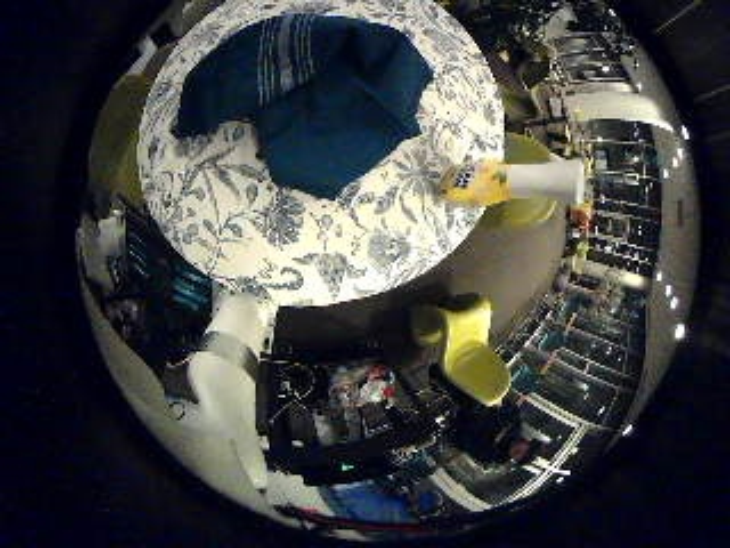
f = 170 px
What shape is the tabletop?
Round
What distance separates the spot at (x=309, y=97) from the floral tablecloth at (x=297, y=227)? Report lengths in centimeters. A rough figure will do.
about 18 cm
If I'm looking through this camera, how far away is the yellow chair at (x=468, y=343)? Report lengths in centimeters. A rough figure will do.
about 107 cm
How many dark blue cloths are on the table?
One
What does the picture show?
A fisheye view of a room shows a round table with a floral covering, a dark blue striped cloth and a yellow-and-white container on it, with yellow chairs and a white robot arm nearby.
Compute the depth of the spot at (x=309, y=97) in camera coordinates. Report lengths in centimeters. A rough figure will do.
about 17 cm
